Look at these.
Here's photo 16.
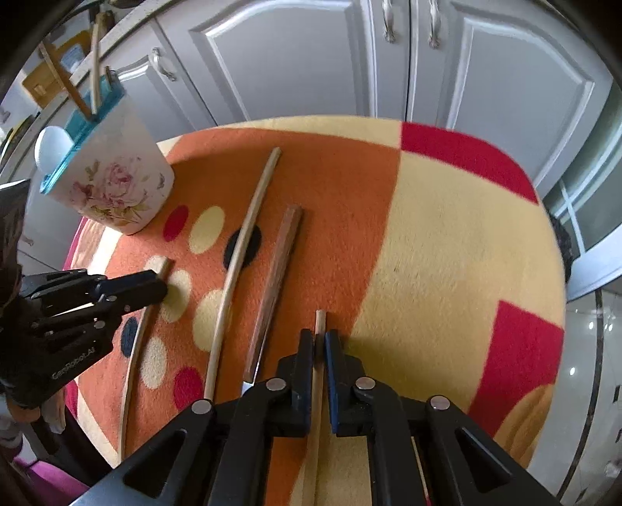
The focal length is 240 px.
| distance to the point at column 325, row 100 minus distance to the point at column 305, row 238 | 23.5 centimeters |
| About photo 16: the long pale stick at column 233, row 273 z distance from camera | 15.1 centimeters |
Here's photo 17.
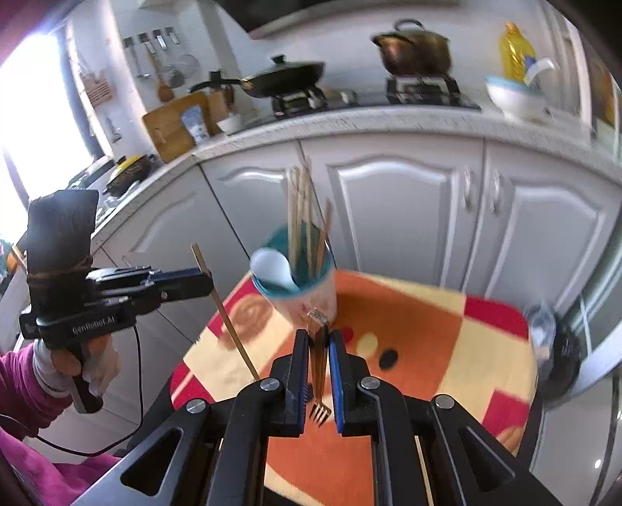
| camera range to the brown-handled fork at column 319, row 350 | 12.0 centimeters |
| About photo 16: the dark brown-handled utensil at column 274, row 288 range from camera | 14.0 centimeters |
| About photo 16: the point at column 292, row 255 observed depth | 15.1 centimeters |
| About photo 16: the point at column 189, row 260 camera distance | 16.7 centimeters |
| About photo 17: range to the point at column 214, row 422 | 6.5 centimeters |
